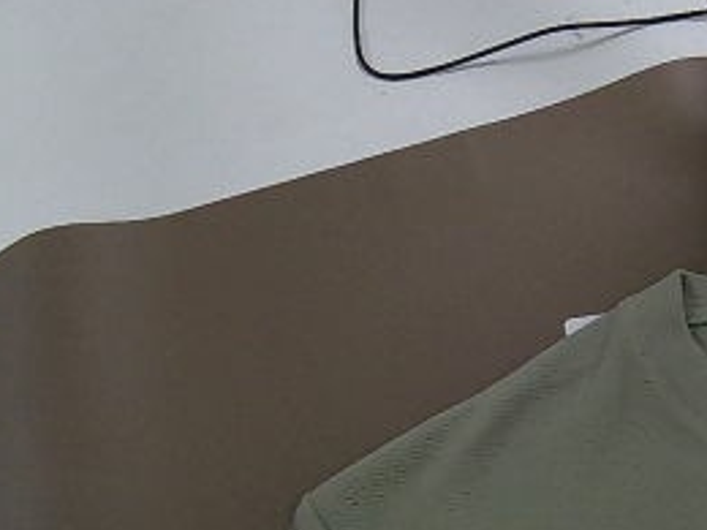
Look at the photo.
Q: Report the depth value at the surface at (577, 474). In meters, please.
A: approx. 0.443 meters
Q: Find the depth of the surface at (104, 425). In meters, please.
A: approx. 0.515 meters
Q: Which sits further from the lens, the surface at (501, 360) or the surface at (17, 300)?
A: the surface at (17, 300)
Q: Can you measure the surface at (477, 425) to the surface at (44, 256) in meters?
A: approx. 0.229 meters
Q: Please report the distance between the lens and the surface at (44, 256). In meters, please.
A: approx. 0.587 meters
Q: Along the viewing direction, how far away is the surface at (477, 425) in meters?
A: approx. 0.466 meters
